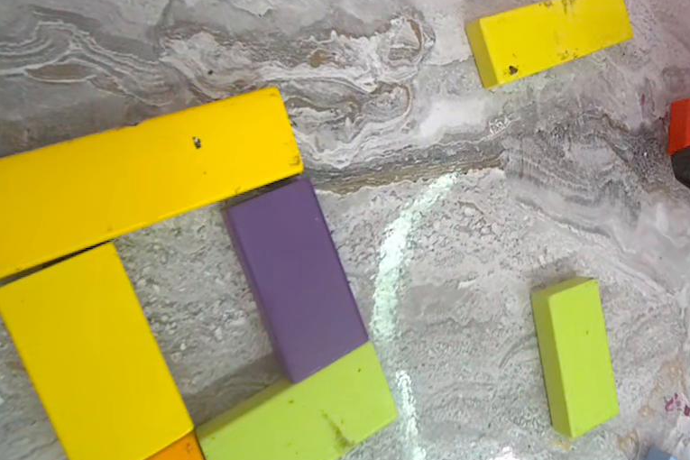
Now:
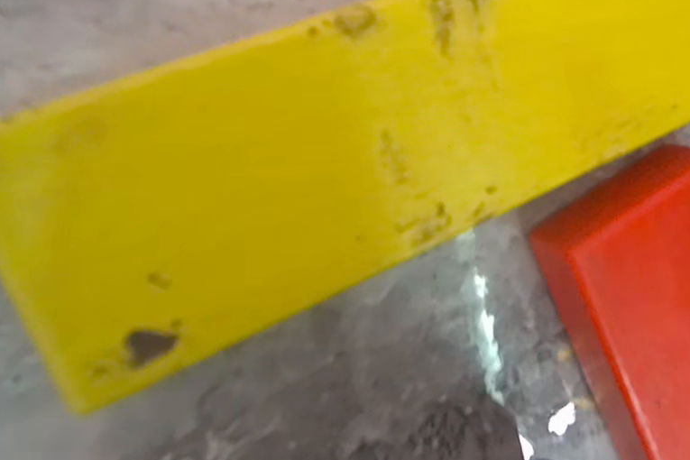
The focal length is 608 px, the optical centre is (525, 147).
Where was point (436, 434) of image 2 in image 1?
[557, 133]
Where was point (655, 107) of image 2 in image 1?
[614, 35]
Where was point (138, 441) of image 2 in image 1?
[491, 113]
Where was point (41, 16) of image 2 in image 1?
[473, 2]
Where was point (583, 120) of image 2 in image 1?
[596, 35]
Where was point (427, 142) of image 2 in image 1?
[563, 34]
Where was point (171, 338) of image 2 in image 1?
[517, 69]
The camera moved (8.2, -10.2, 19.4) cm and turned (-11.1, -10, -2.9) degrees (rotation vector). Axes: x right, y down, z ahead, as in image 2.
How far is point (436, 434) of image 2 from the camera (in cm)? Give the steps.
Same point in image 1: (557, 133)
Lens distortion: small, but non-square pixels can throw off triangulation
Estimated depth: about 9.1 cm
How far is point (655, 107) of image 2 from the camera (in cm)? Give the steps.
Same point in image 1: (614, 35)
Lens distortion: small
With the camera's turn undone = (614, 35) rotated by (11.1, 10, 2.9) degrees = (745, -93)
Shift in y = -93 - 107 = -200 px
Pixels from centre = -93 - 147 = -240 px
Depth = (focal length * move down - pixels from centre * move ahead) / shift = (608 * (-10.2) - (-240) * 19.4) / (-200) = (-6201.6 - (-4656)) / (-200) = -1545.6 / (-200) = 7.7 cm
